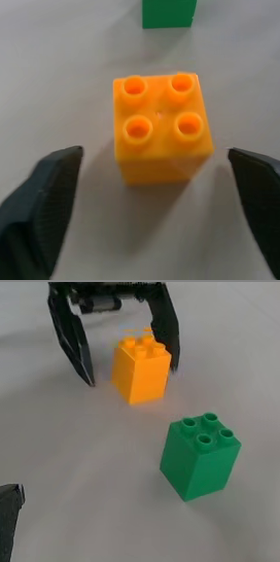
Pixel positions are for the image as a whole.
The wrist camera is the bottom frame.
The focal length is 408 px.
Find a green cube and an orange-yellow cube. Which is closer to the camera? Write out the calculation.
Green cube: at (199, 455), depth ≈ 22.8 cm
Orange-yellow cube: at (140, 370), depth ≈ 30.0 cm
Compare the depths: 22.8 < 30.0
Closer: green cube
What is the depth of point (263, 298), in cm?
54.0
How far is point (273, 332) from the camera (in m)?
0.461
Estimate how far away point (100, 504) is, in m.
0.239
